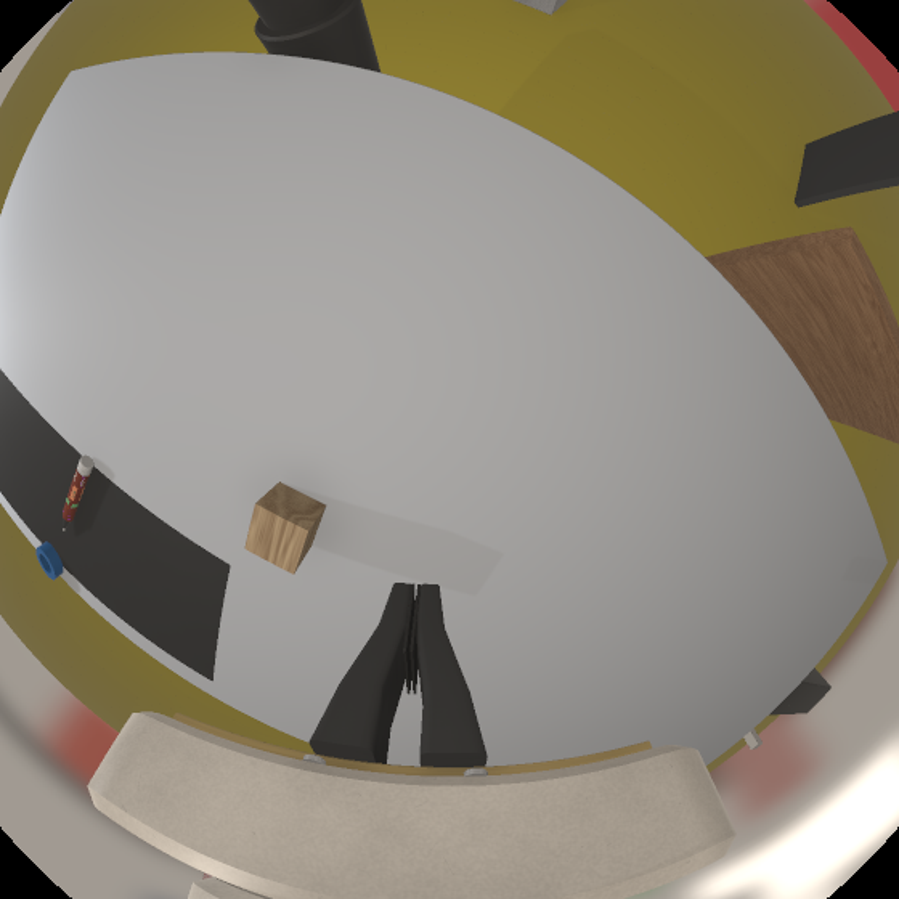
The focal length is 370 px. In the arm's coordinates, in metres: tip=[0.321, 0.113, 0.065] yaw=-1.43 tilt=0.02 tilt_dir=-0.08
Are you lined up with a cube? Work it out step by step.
Cube: pixel (284, 527)
Spot straight below the gripper: (430, 485)
Offset right in the picture ≈ -0.091 m
Offset up in the picture ≈ -0.016 m
Picture right, in the arm's axes = (cos(yaw), sin(yaw)) = (cos(-1.43), sin(-1.43)) = (0.140, -0.990)
Picture up, in the arm's axes = (-sin(yaw), cos(yaw)) = (0.990, 0.140)
Move = offset right * picture right + offset up * picture up = -0.091 * (0.140, -0.990) + (-0.016) * (0.990, 0.140) = (-0.029, 0.088) m
New position = tip + move = (0.321, 0.113) + (-0.029, 0.088) = (0.292, 0.201) m
Length of the move = sqrt((-0.029)^2 + 0.088^2) = 0.093 m
Lined up (within 0.02 m)? 0.093 >= 0.02, so no
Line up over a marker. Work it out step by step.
Marker: pixel (76, 490)
Spot straight below the gripper: (430, 485)
Offset right in the picture ≈ -0.368 m
Offset up in the picture ≈ -0.022 m
Picture right, in the arm's axes = (cos(yaw), sin(yaw)) = (cos(-1.43), sin(-1.43)) = (0.140, -0.990)
Picture up, in the arm's axes = (-sin(yaw), cos(yaw)) = (0.990, 0.140)
Move = offset right * picture right + offset up * picture up = -0.368 * (0.140, -0.990) + (-0.022) * (0.990, 0.140) = (-0.073, 0.361) m
New position = tip + move = (0.321, 0.113) + (-0.073, 0.361) = (0.248, 0.474) m
Length of the move = sqrt((-0.073)^2 + 0.361^2) = 0.368 m
Lined up before moving (within 0.02 m)? 0.368 >= 0.02, so no
